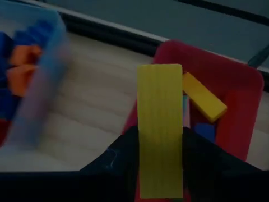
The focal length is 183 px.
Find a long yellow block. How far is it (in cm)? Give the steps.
Position in the image: (160, 112)
Edge pixels: (138, 131), (182, 131)
Apparent size = 182 − 138 = 44 px
Actual size ≈ 2.3 cm
Distance = focal length × actual size ÷ apparent size = 183 × 2.3 ÷ 44 = 9.6 cm
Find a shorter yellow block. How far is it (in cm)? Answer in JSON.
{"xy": [203, 96], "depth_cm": 23.6}
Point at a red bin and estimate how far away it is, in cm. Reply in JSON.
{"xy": [217, 64], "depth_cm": 22.6}
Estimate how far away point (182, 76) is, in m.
0.253
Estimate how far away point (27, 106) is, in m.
0.213
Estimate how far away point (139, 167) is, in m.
0.095
